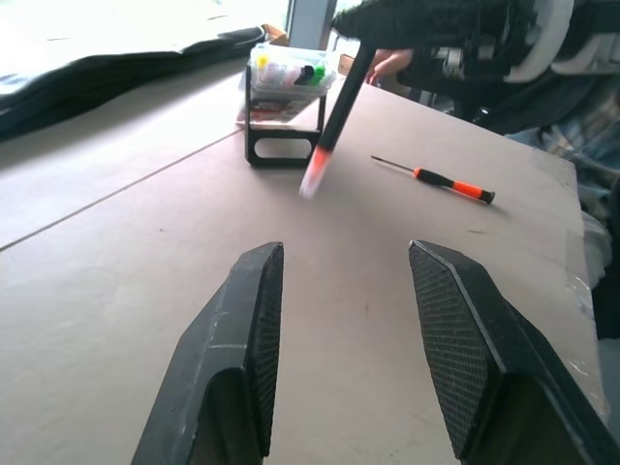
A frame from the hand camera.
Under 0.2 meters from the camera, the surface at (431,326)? Yes.
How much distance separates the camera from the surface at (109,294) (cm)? 23.3 centimeters from the camera.
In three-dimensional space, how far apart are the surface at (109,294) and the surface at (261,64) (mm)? Best guess: 215 millimeters.
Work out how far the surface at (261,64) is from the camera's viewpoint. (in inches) Somewhere near 12.5 inches.
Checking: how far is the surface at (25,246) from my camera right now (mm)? Depth: 247 millimeters.
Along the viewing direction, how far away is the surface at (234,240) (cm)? Depth: 29.3 centimeters.
